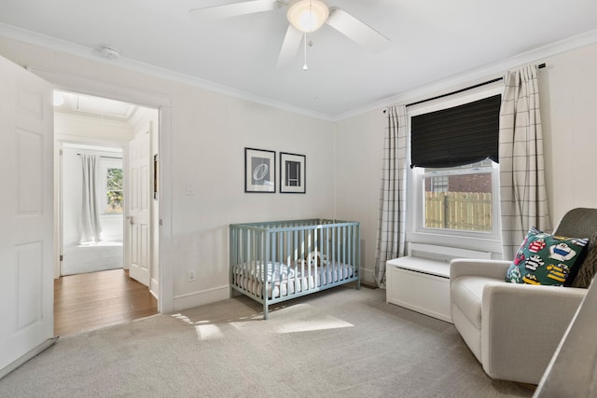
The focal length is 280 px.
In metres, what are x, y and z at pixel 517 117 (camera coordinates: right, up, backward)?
(1.87, 0.69, -2.43)

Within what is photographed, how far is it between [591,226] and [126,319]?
3.72 metres

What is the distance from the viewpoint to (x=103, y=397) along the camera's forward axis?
1591 millimetres

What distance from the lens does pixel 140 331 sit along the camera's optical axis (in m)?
2.37

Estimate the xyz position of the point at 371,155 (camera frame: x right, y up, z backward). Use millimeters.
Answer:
(956, 573, -3707)

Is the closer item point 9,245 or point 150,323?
point 9,245

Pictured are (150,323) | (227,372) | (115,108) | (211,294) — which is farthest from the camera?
(115,108)

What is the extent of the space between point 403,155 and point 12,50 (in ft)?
11.7

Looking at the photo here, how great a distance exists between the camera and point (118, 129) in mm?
4387

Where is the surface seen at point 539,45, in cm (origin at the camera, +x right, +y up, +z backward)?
(196, 125, -231)

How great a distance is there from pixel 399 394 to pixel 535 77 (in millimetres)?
2626

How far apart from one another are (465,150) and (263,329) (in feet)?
8.50

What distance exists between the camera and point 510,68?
2.54 m

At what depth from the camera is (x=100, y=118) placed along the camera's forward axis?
13.9 ft

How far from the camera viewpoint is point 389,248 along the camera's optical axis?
10.9ft

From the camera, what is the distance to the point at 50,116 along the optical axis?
7.21 feet

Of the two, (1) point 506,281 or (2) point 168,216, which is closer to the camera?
(1) point 506,281

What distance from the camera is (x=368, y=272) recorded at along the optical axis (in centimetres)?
377

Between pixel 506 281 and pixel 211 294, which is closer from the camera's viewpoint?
pixel 506 281

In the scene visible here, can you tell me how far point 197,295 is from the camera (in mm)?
2945

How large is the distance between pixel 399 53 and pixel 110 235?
7.62m

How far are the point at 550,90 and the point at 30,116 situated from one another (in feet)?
13.2

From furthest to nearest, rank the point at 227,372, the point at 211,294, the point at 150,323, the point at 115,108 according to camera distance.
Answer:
the point at 115,108 → the point at 211,294 → the point at 150,323 → the point at 227,372
